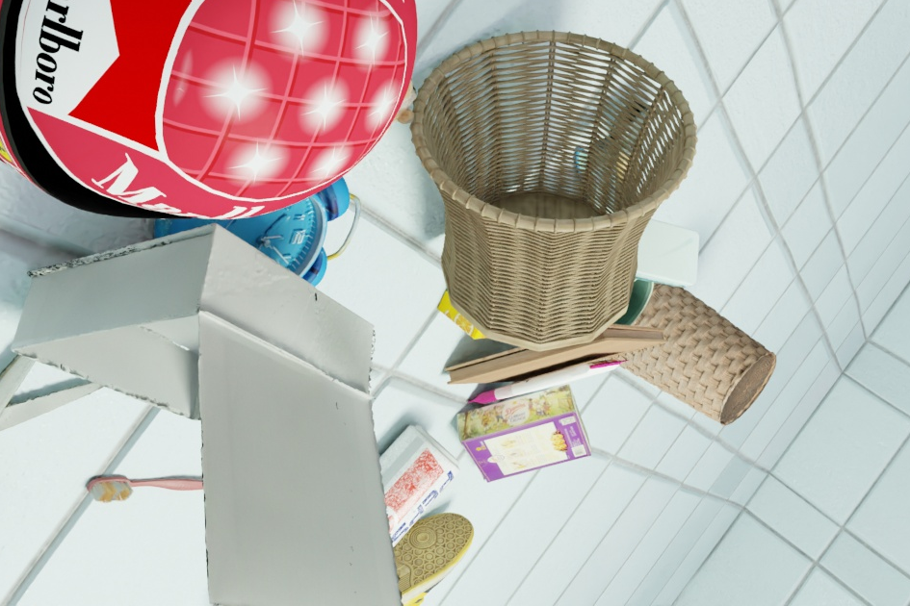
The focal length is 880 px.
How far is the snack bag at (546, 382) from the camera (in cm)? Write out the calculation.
Endpoints: (470, 402), (624, 359)
True span ≈ 18.9 cm
Apparent span = √((624 − 470)² + (402 − 359)²) = 160 px
Distance from the camera = focal length × true span ÷ apparent span = 880 × 18.9 ÷ 160 = 104.0 cm
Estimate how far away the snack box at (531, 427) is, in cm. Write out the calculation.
Endpoints: (463, 447), (580, 417)
True span ≈ 15.3 cm
Apparent span = √((580 − 463)² + (447 − 417)²) = 121 px
Distance from the camera = focal length × true span ÷ apparent span = 880 × 15.3 ÷ 121 = 111.3 cm
